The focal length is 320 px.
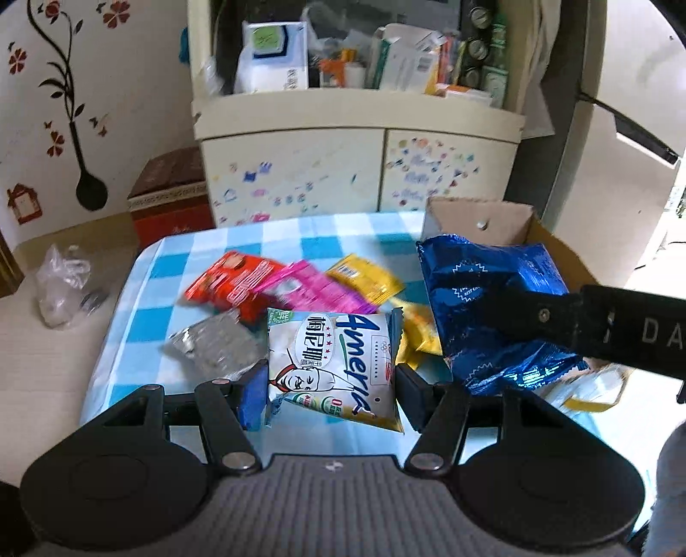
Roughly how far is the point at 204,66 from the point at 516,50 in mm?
509

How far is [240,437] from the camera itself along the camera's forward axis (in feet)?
0.224

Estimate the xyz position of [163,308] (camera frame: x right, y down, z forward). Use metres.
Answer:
(-0.209, 0.018, 0.350)

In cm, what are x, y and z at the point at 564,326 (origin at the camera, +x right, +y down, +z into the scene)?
(7.2, 1.0, 8.1)

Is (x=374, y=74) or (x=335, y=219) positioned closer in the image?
(x=374, y=74)

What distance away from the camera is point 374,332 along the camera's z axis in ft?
0.497

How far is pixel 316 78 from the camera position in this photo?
39.3 centimetres

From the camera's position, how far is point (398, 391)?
130 mm

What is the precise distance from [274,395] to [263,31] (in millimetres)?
442

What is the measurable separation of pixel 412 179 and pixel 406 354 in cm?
32.1

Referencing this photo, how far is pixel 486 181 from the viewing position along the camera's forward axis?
0.511m

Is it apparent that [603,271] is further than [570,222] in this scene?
Yes

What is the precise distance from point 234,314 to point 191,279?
5.25 inches

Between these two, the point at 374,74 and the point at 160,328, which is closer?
the point at 160,328

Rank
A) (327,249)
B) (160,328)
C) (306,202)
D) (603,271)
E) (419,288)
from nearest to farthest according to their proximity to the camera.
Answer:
(160,328)
(419,288)
(327,249)
(306,202)
(603,271)

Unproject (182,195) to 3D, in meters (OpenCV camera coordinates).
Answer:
(-0.317, -0.206, 0.590)

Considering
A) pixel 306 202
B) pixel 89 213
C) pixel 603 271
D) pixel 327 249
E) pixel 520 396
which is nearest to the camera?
pixel 520 396

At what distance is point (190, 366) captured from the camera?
292mm

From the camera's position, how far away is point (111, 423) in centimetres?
6.5

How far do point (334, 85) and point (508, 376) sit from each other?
0.430m

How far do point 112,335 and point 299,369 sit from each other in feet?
1.007

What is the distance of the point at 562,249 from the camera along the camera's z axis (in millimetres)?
362

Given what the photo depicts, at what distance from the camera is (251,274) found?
0.348 meters
